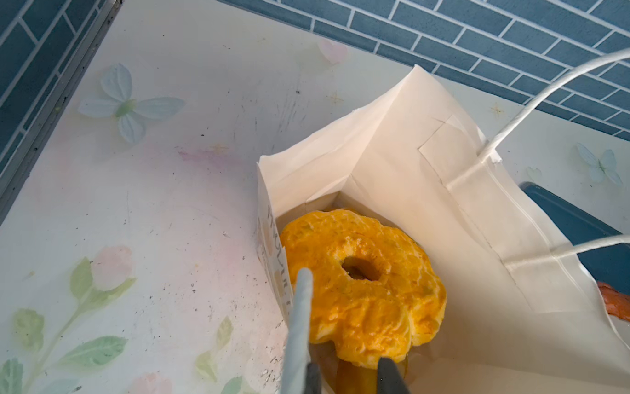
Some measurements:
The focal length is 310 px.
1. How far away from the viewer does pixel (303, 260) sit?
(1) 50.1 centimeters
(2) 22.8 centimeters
2
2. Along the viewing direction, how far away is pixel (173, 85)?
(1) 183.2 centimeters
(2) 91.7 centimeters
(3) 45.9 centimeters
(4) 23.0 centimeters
3
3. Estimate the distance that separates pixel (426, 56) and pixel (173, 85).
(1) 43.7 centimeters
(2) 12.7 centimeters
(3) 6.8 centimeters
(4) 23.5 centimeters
1
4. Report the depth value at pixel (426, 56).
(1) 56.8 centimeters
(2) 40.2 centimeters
1
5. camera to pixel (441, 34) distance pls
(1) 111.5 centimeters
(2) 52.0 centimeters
2
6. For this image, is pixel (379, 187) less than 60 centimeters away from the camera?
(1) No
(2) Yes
2
